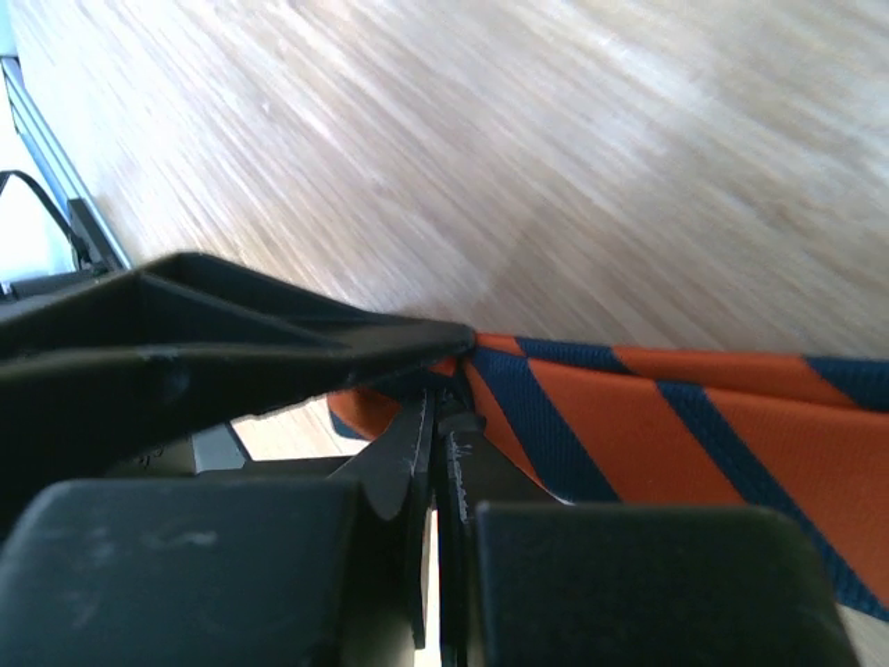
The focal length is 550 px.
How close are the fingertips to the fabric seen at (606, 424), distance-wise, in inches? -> 1.9 in
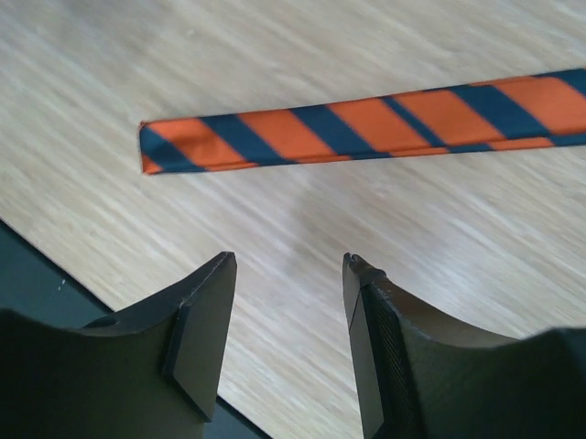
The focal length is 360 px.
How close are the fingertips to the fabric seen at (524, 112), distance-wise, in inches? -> 6.5 in
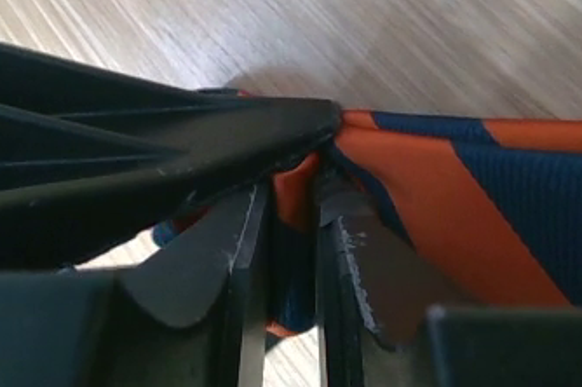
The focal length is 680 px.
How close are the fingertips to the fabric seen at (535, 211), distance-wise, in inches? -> 2.2 in
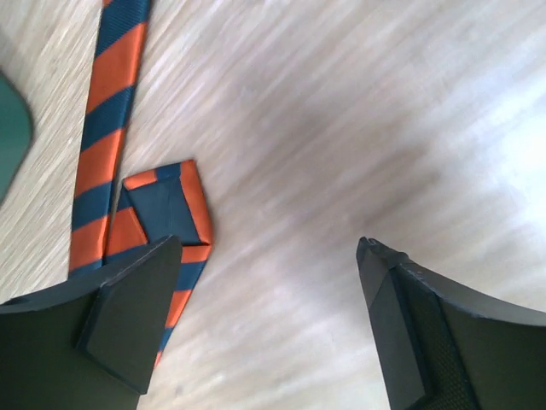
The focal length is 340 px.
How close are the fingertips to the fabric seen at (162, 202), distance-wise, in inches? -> 2.9 in
